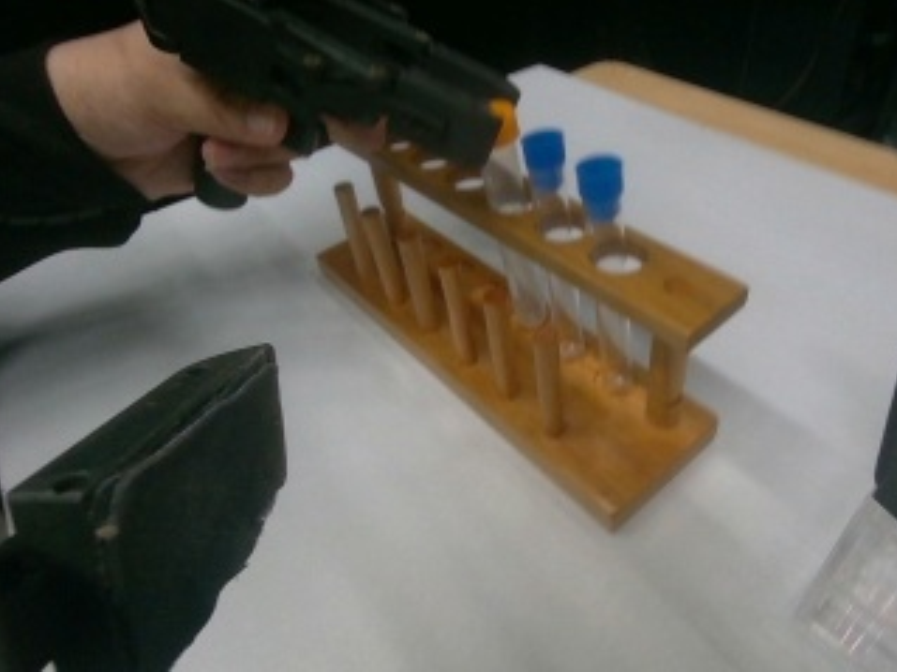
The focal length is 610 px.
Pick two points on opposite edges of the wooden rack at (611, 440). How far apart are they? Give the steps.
True size ~ 20.5 cm
Edge pixels: (387, 150), (711, 438)
Size in the image = sqrt((711 - 387)**2 + (438 - 150)**2) = 433 px
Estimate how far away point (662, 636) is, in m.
0.210
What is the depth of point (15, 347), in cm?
35.2
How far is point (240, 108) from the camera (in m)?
0.231
